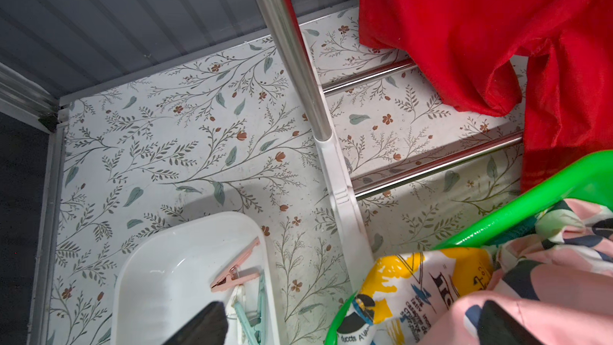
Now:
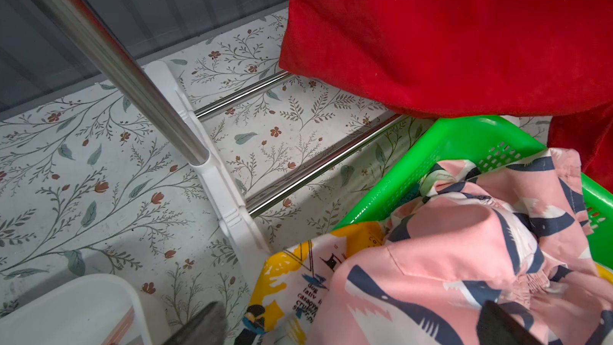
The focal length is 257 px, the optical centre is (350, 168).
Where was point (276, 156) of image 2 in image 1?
[383, 144]
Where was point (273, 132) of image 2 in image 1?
[385, 119]
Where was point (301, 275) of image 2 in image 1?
[410, 284]
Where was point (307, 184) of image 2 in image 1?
[412, 181]
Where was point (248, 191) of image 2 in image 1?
[353, 171]
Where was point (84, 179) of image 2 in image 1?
[231, 126]
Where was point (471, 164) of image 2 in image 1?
[609, 213]
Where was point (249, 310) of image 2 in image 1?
[359, 296]
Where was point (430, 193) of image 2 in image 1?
[554, 238]
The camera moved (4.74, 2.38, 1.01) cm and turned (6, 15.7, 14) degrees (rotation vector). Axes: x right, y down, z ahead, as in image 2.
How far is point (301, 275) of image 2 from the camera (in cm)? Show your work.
Match in image 1: (410, 284)
Lens distortion: small, but non-square pixels can throw off triangulation
Depth ~ 17.8 cm
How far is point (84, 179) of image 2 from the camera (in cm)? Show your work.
Match in image 1: (231, 126)
Lens distortion: small
Corrected for the turn = (231, 126) rotated by (-6, -15.7, -14) degrees = (127, 193)
Shift in x = 127 - 84 = 43 px
Pixels from centre = 127 - 350 = -223 px
Depth = (focal length * move right - pixels from centre * move ahead) / shift = (257 * 4.74 - (-223) * 1.01) / 43 = (1218.18 - (-225.23)) / 43 = 1443.41 / 43 = 33.6 cm
